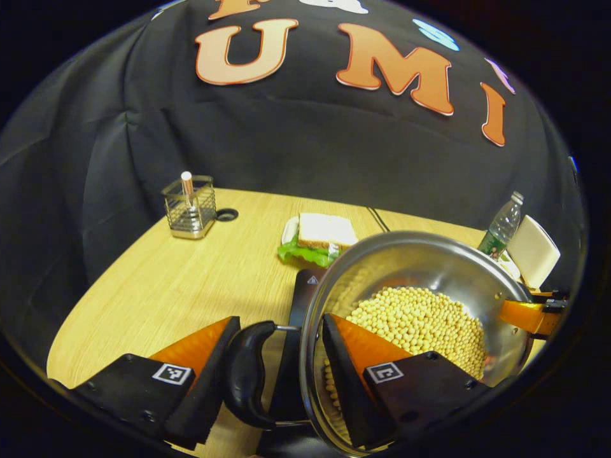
Operator: Find the depth of point (374, 186). Use a full sentence.
Robot: Point (374, 186) appears at a camera distance of 58.1 centimeters.
Operator: how far is it point (236, 161) to point (186, 97)
Use a full sentence.
Robot: As the crow flies, point (236, 161) to point (186, 97) is 30.4 centimeters.
Operator: Would point (186, 97) be farther from the viewpoint than point (147, 139)?
Robot: no
Operator: How far back from the lens is point (236, 161)? Use a full sentence.
Robot: In this image, the depth of point (236, 161) is roughly 56.7 centimeters.
Operator: Point (392, 139) vs point (258, 170): is the first one farther from the camera?
Robot: no
